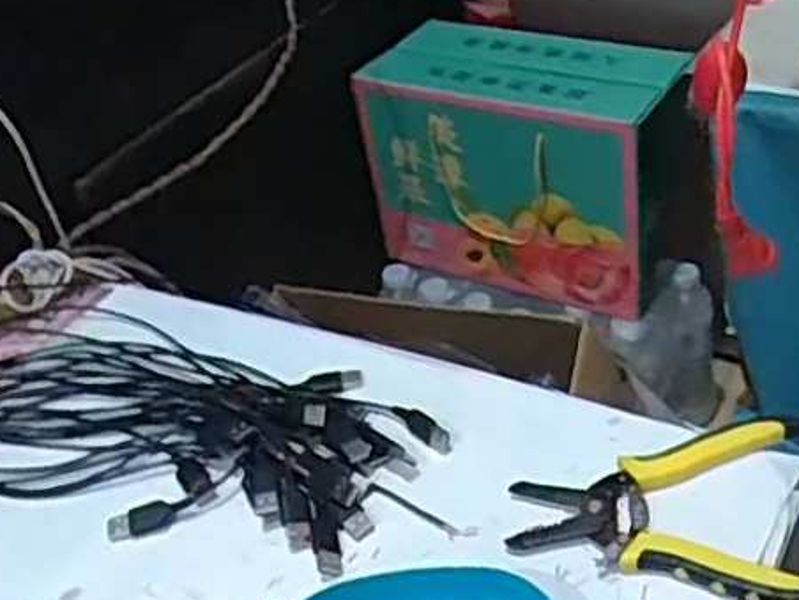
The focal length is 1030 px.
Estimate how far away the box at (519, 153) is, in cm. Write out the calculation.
Endpoints: (364, 147), (683, 147)
Physical size ≈ 35.4 cm
Size in pixels = 683 - 364 = 319 px
Depth = focal length · physical size / size in pixels = 1030 · 35.4 / 319 = 114.3 cm
